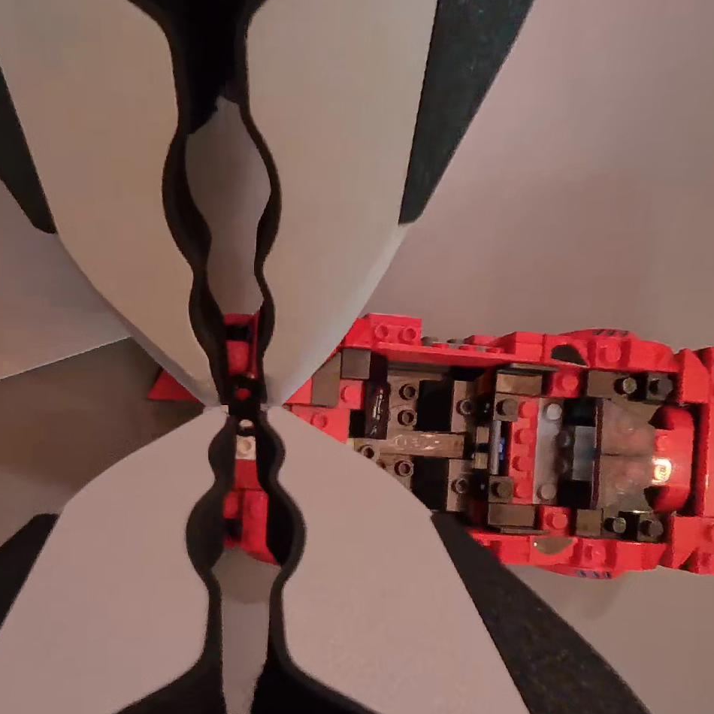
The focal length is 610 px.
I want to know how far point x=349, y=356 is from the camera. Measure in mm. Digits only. 168
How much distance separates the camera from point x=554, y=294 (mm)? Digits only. 216
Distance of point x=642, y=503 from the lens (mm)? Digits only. 184
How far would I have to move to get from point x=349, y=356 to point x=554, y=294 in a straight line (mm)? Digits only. 83
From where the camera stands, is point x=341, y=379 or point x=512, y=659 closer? point x=512, y=659
